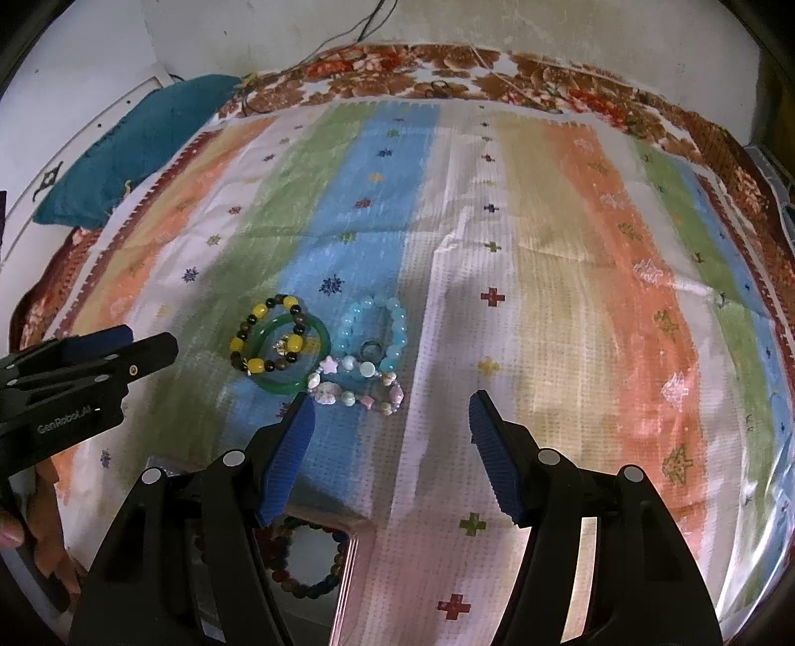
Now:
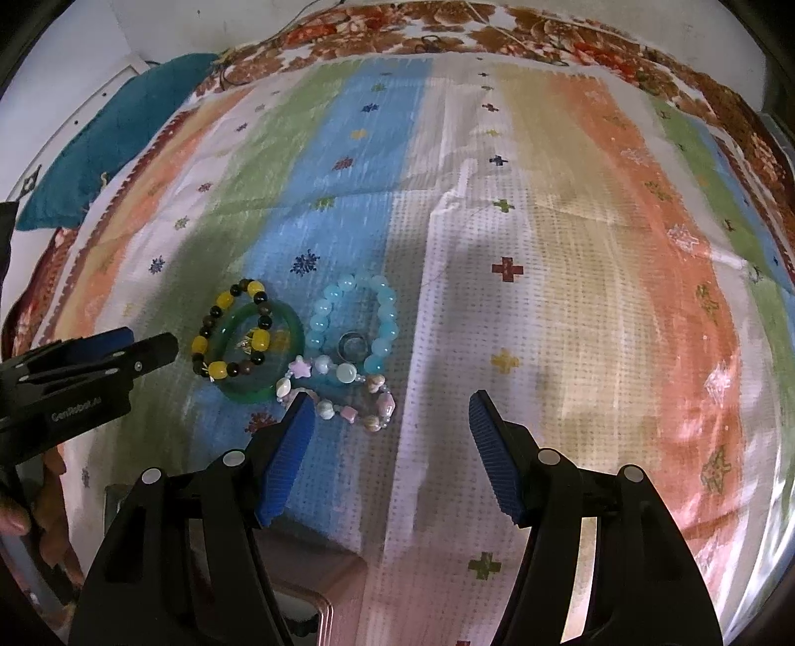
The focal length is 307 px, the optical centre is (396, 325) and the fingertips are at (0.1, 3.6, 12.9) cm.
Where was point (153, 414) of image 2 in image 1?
[187, 402]
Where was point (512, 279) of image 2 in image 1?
[496, 304]
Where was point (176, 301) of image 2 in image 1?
[211, 307]
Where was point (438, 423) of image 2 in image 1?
[437, 410]
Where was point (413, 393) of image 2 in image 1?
[418, 387]
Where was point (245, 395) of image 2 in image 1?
[277, 387]
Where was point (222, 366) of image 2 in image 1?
[260, 362]
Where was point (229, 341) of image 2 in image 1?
[264, 343]
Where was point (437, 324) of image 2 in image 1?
[437, 337]
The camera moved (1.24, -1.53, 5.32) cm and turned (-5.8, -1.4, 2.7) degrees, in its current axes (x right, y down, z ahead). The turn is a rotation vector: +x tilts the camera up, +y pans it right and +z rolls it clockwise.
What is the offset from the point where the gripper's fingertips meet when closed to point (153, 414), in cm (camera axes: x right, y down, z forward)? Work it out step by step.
Match in image 1: (187, 402)
Lens distortion: too large to triangulate
Depth ~ 17.3 cm
Right of the camera ~ -18.7 cm
Down from the camera ~ 6.9 cm
From the fingertips = (right, down, depth) - fingertips = (-18.7, 6.9, 17.3) - (0.1, 3.6, 12.9) = (-18.8, 3.3, 4.4) cm
Would the fingertips close on that exact spot? no
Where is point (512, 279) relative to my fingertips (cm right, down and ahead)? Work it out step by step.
Match in image 1: (496, 304)
Lens distortion: too large to triangulate
Depth ~ 18.0 cm
Right of the camera ~ 7.2 cm
Down from the camera ~ -2.8 cm
From the fingertips = (right, down, depth) - fingertips = (7.2, -2.8, 18.0) - (0.1, 3.6, 12.9) = (7.1, -6.4, 5.1) cm
Would the fingertips close on that exact spot? no
